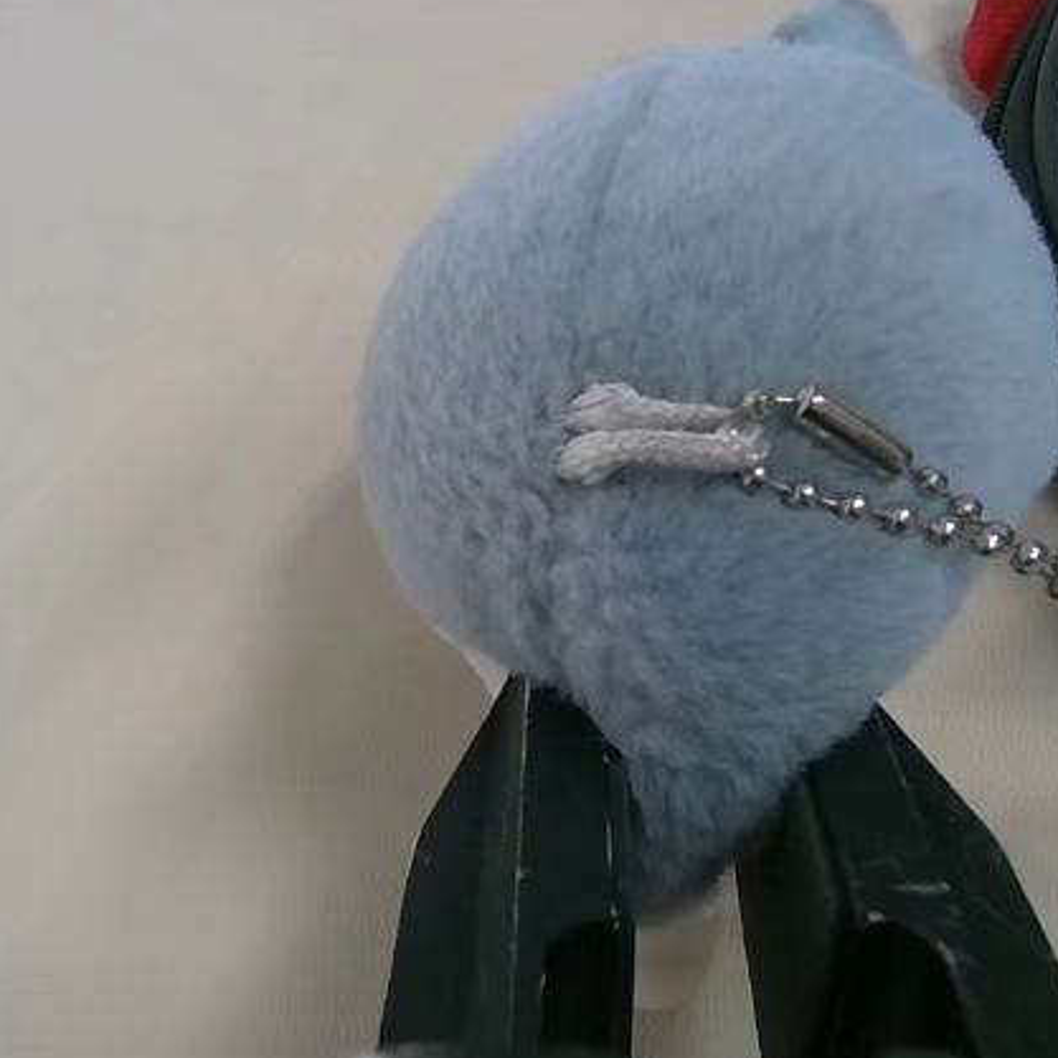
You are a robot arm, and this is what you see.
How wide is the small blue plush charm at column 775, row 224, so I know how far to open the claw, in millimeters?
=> approximately 56mm
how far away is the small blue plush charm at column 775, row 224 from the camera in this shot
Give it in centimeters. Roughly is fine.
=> approximately 7cm
